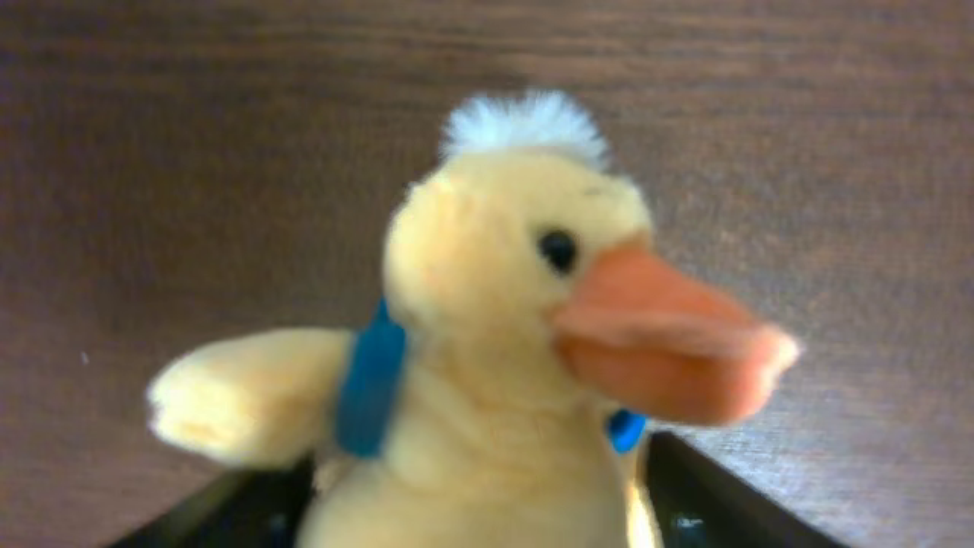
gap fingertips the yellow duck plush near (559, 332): 3.4 centimeters
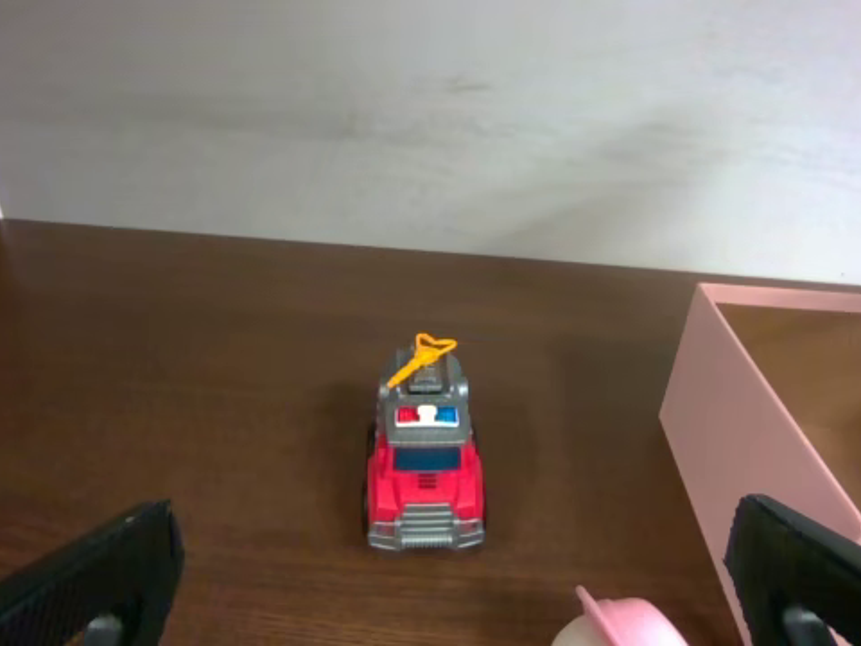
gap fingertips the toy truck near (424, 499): 19.0 centimeters
